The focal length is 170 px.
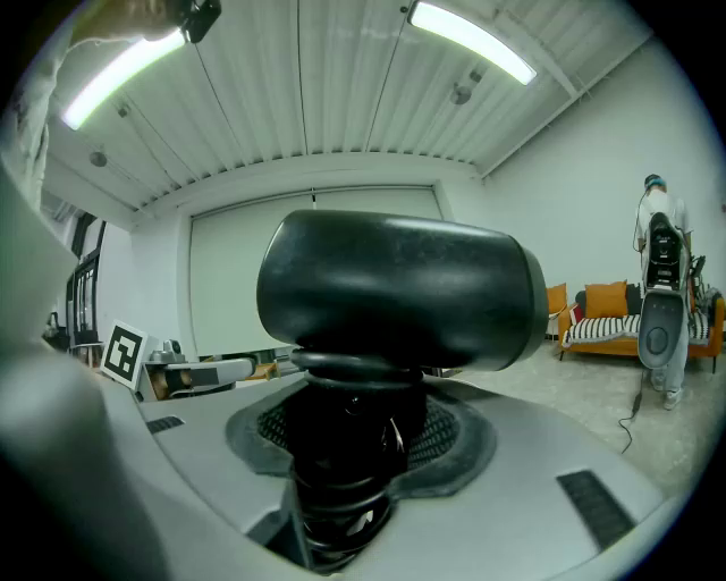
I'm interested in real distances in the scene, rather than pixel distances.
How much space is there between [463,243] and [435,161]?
283.0cm

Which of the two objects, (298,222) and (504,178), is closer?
(298,222)

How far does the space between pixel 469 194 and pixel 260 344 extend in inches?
133.55

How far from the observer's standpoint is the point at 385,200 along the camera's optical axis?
2115mm

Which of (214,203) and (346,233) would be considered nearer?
(346,233)

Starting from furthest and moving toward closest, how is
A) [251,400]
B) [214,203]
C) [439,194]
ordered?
[439,194]
[214,203]
[251,400]

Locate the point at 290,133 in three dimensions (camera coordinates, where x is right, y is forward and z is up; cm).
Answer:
(-72.4, 136.0, 158.4)

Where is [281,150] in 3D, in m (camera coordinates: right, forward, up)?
(-0.885, 1.534, 1.523)

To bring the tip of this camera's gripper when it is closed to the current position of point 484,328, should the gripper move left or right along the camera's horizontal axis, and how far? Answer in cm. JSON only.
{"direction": "right", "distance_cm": 6.3}

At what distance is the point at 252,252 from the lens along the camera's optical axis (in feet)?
5.796

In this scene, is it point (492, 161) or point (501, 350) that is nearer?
point (501, 350)

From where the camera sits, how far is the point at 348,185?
2036 millimetres

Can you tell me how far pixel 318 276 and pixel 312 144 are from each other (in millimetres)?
2262

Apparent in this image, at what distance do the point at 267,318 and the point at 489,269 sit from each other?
0.109 meters

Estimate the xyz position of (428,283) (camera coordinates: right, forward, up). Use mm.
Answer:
(28, 69, 1)

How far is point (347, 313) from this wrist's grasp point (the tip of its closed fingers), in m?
0.053

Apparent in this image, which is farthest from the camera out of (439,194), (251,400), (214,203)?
(439,194)

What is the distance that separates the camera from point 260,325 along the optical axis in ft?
5.515

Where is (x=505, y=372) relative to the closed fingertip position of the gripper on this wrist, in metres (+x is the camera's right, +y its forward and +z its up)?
(1.575, 1.314, -0.891)

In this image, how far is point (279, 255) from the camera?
76 mm

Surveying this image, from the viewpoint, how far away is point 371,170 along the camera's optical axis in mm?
1876

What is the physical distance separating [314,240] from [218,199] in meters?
2.542

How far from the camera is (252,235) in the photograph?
1789mm

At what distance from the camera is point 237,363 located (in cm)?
17.0

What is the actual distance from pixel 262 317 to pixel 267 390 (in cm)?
3.7

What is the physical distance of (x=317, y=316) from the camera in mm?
74

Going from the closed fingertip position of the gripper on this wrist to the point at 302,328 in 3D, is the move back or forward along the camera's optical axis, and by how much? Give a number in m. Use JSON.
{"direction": "back", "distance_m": 0.028}
